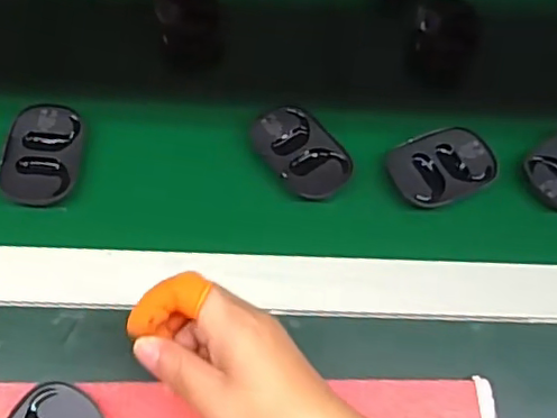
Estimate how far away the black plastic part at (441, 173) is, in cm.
51.6
